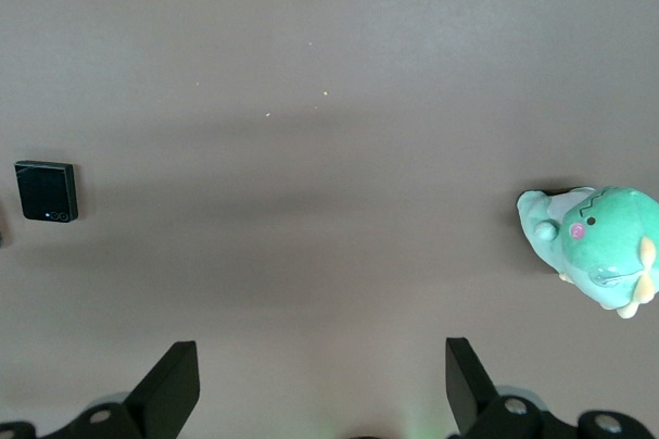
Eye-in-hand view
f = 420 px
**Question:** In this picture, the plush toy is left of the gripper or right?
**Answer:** Right

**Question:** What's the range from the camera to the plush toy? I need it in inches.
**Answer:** Around 15.8 inches

